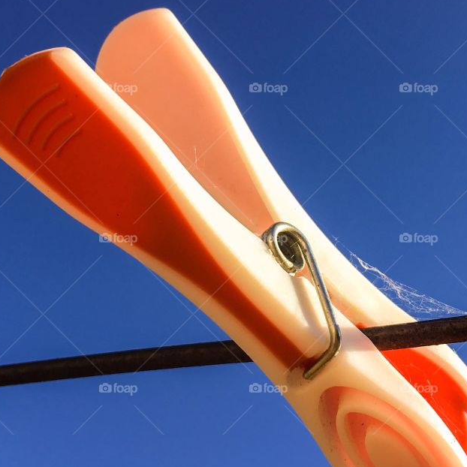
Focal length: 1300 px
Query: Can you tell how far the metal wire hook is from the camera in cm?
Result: ~15.7 centimetres
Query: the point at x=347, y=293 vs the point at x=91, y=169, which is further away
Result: the point at x=347, y=293
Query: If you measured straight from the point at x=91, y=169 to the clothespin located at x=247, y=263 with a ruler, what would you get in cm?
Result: ~2.1 centimetres
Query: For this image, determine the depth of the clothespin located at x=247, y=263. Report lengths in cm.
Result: ~14.9 centimetres
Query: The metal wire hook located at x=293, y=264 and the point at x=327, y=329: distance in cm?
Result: ~0.9 centimetres
